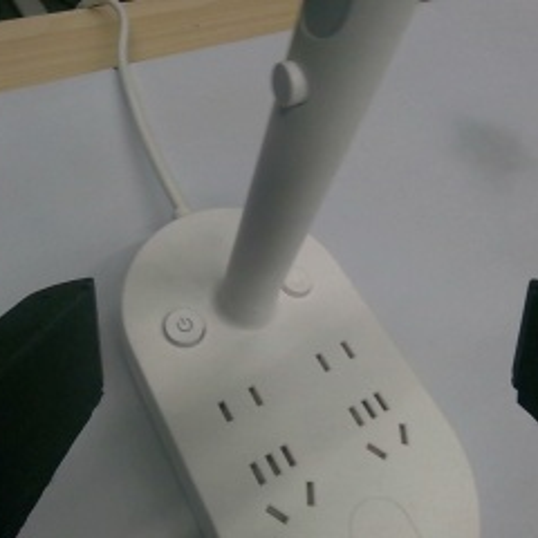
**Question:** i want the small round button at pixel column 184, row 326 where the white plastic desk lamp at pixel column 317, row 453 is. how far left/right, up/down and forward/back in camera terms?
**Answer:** Right: 2.0 in, down: 1.8 in and back: 0.6 in

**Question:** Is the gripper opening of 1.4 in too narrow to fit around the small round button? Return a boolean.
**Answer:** False

